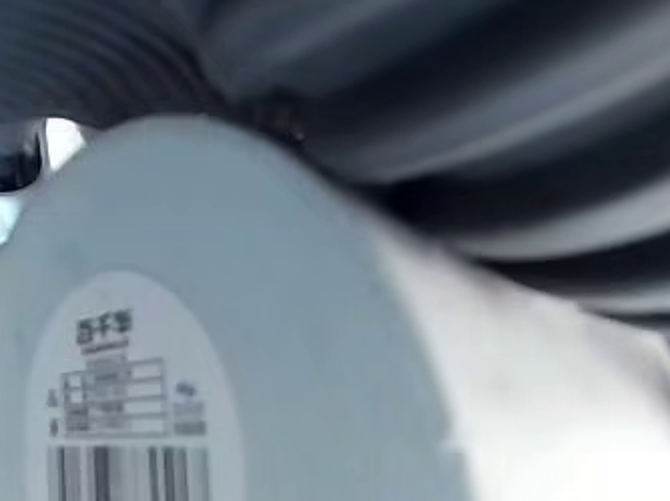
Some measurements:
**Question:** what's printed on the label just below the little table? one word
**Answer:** Barcode

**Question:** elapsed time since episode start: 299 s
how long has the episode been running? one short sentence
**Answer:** The episode has been running for 299 s.

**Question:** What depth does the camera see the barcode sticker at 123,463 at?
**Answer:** about 7.1 centimeters

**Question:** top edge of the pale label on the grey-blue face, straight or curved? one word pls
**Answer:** Curved

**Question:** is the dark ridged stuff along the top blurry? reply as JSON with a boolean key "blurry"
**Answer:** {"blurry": true}

